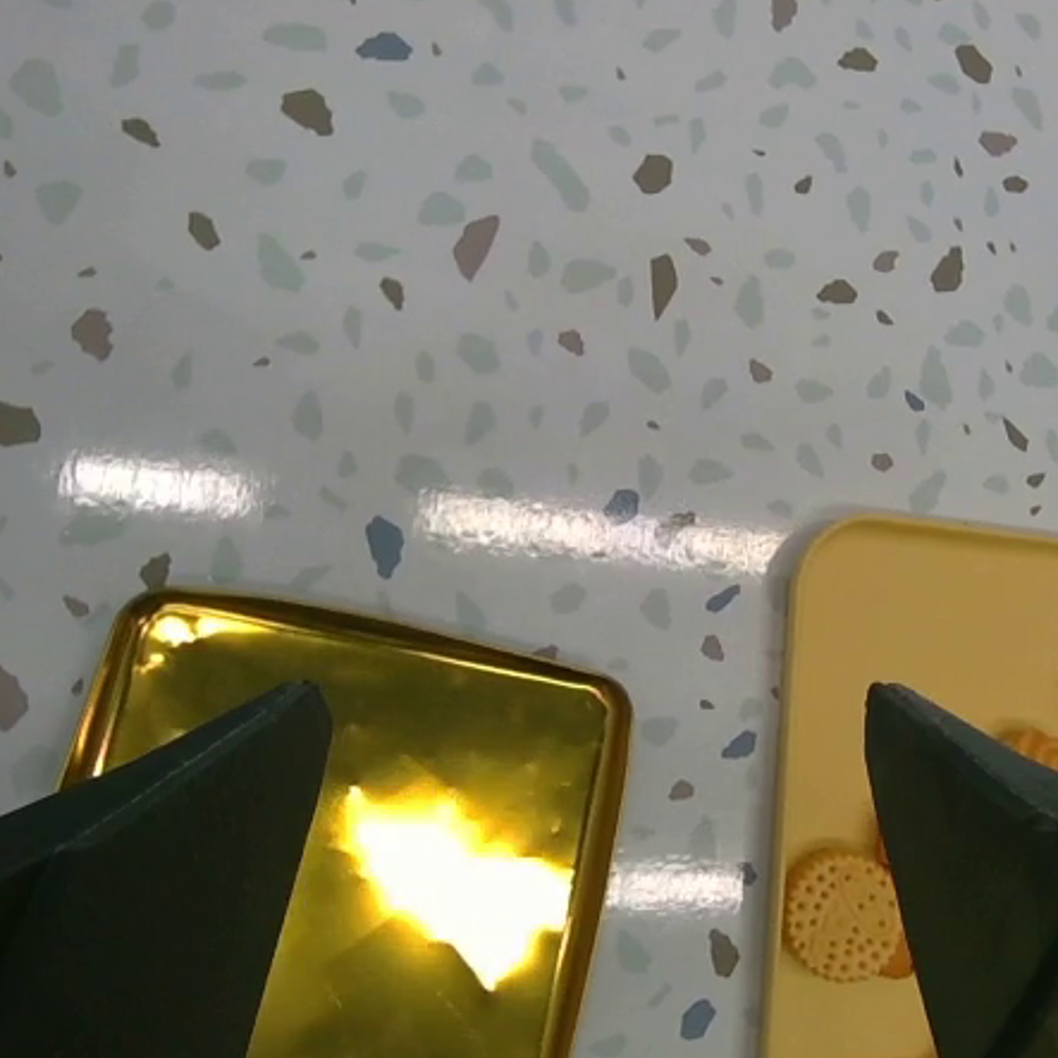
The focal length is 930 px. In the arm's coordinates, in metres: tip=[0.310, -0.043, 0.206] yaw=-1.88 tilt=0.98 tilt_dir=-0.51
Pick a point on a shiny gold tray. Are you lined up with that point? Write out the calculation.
Shiny gold tray: at (445, 908)
Going straight down, the gripper lands at: (456, 667)
Error right in the picture ≈ -0.002 m
Error up in the picture ≈ -0.083 m
Picture right, in the arm's axes = (cos(yaw), sin(yaw)) = (cos(-1.88), sin(-1.88)) = (-0.304, -0.953)
Picture up, in the arm's axes = (-sin(yaw), cos(yaw)) = (0.953, -0.304)
Move = error right × picture right + error up × picture up = -0.002 × (-0.304, -0.953) + (-0.083) × (0.953, -0.304) = (-0.078, 0.027) m
Goal = tip + move = (0.310, -0.043) + (-0.078, 0.027) = (0.232, -0.016) m
Length of the move = √((-0.078)² + 0.027²) = 0.083 m
Lined up (within 0.02 m)? 0.083 ≥ 0.02, so no
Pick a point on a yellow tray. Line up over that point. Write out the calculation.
Yellow tray: at (970, 614)
Going straight down, the gripper lands at: (456, 667)
Error right in the picture ≈ 0.217 m
Error up in the picture ≈ 0.022 m
Picture right, in the arm's axes = (cos(yaw), sin(yaw)) = (cos(-1.88), sin(-1.88)) = (-0.304, -0.953)
Picture up, in the arm's axes = (-sin(yaw), cos(yaw)) = (0.953, -0.304)
Move = error right × picture right + error up × picture up = 0.217 × (-0.304, -0.953) + 0.022 × (0.953, -0.304) = (-0.045, -0.213) m
Goal = tip + move = (0.310, -0.043) + (-0.045, -0.213) = (0.265, -0.256) m
Length of the move = √((-0.045)² + (-0.213)²) = 0.218 m
Already lined up (within 0.02 m)? 0.218 ≥ 0.02, so no
